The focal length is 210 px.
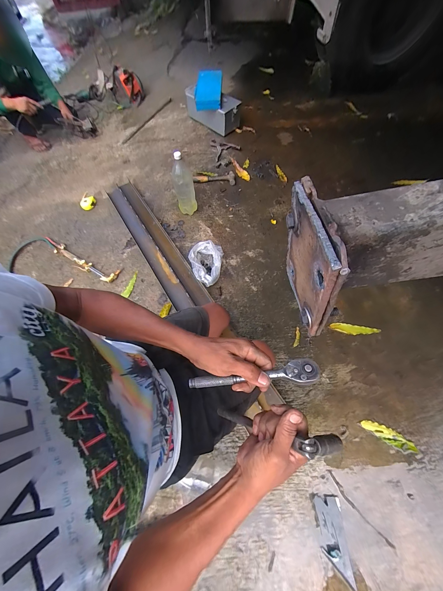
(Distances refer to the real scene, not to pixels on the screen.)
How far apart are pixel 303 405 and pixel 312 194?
28.74 inches

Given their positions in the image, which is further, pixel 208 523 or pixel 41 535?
pixel 208 523

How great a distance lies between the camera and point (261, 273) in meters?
0.946

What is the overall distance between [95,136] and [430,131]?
2072 millimetres

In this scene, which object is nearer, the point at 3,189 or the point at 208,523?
the point at 208,523

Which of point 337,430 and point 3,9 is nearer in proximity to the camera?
point 337,430

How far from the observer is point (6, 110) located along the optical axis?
3.721ft

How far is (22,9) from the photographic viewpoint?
1405mm

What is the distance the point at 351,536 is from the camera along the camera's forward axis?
0.585 metres

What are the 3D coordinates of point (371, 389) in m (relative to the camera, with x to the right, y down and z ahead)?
(0.524, 0.329, 0.744)

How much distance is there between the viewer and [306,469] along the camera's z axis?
655 millimetres

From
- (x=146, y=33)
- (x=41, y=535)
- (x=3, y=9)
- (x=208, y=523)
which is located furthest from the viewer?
(x=146, y=33)

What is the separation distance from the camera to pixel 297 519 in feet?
1.987

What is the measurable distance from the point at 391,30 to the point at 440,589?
7.720 feet

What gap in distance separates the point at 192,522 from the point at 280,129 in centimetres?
169.6

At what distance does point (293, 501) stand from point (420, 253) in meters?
0.768

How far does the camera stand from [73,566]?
0.495 feet

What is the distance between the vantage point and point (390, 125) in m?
1.314

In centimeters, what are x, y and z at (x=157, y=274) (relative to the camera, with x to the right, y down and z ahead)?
(-28.9, -9.5, 96.2)

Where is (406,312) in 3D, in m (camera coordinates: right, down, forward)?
(0.754, 0.071, 0.863)

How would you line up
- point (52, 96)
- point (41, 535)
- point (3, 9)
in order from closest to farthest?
point (41, 535) < point (3, 9) < point (52, 96)

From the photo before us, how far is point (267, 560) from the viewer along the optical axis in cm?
56.9

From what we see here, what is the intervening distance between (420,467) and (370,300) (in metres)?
0.554
